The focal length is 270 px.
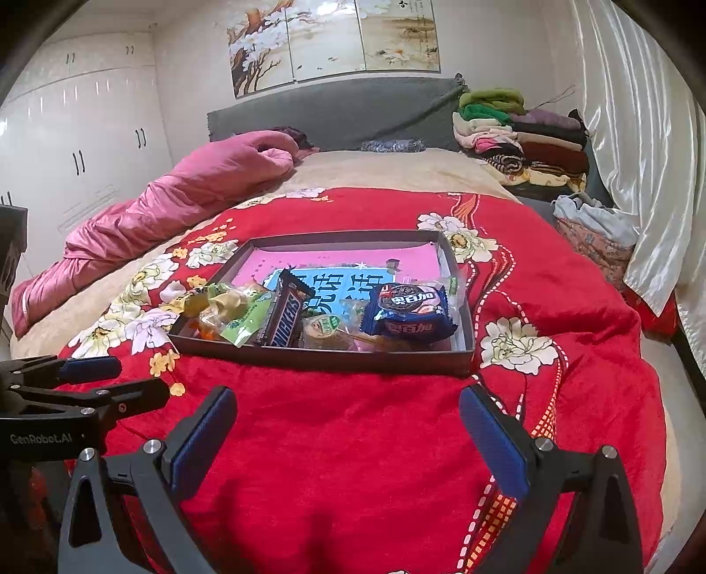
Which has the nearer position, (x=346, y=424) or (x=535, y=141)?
(x=346, y=424)

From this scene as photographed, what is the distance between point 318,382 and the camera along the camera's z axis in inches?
8.44

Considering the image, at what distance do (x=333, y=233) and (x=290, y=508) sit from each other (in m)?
0.35

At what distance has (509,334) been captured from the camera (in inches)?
10.07

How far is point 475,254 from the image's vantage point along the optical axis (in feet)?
1.15

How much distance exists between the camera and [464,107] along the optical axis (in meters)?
1.29

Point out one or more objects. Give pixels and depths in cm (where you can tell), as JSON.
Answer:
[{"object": "white curtain", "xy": [639, 154]}, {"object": "pink quilt", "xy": [176, 198], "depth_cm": 65.1}, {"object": "green packet", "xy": [245, 319], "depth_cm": 24.5}, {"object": "blue cookie pack", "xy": [407, 316], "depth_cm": 19.3}, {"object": "dark shallow tray", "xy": [326, 360], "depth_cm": 21.3}]

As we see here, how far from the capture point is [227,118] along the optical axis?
1783mm

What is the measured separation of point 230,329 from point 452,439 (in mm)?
212

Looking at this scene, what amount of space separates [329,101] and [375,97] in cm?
36.0

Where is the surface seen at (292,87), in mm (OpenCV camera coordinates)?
(-490, -1894, 1702)

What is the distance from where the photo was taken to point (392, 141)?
1.57m

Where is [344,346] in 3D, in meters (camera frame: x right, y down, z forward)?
(-0.005, 0.032, 0.226)

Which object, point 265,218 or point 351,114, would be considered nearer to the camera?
point 265,218

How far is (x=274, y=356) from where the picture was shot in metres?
0.22

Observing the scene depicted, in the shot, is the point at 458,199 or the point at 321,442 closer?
the point at 321,442

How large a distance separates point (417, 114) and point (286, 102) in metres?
1.05

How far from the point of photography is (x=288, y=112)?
1.72 meters
